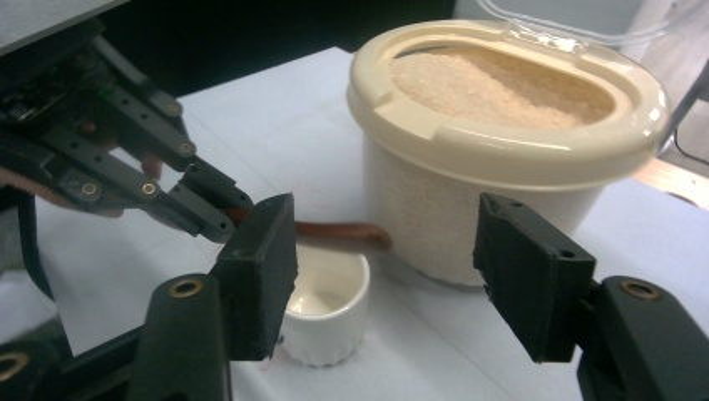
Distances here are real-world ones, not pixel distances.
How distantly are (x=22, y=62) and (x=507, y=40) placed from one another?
0.972 feet

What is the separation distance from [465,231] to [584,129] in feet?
0.279

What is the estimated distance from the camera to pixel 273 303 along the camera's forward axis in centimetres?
7.7

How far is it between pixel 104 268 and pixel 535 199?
330 millimetres

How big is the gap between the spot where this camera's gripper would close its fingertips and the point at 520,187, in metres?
0.105

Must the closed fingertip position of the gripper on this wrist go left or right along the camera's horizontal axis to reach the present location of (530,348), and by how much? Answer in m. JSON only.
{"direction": "right", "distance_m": 0.029}

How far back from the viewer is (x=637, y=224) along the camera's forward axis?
0.342 meters

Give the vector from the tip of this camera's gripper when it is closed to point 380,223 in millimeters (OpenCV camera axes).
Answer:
(12, 12, 173)

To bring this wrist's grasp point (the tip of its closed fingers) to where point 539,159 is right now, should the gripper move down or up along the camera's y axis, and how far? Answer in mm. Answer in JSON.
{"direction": "up", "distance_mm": 26}

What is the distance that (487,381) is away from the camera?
23.8cm

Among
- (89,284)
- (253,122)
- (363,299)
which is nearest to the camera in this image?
(363,299)

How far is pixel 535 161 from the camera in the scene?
0.578 ft

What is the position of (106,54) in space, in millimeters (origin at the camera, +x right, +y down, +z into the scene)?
(-116, -68, 169)

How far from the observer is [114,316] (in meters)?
0.270

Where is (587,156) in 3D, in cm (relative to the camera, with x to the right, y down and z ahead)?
(11.6, -2.2, 17.9)

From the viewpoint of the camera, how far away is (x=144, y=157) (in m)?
0.193

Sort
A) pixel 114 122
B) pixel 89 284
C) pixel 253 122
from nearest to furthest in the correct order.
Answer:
pixel 114 122 < pixel 89 284 < pixel 253 122

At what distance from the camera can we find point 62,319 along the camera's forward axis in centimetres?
26.7

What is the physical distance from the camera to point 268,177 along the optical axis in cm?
39.0

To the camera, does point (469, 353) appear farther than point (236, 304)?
Yes

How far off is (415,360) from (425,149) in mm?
148

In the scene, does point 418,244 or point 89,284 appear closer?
point 418,244

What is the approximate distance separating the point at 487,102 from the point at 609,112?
71 mm

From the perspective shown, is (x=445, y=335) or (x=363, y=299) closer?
(x=363, y=299)

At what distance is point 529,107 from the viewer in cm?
26.4

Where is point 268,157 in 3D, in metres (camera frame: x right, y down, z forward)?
(-0.098, -0.048, 0.416)

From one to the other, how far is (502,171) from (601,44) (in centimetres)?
16.8
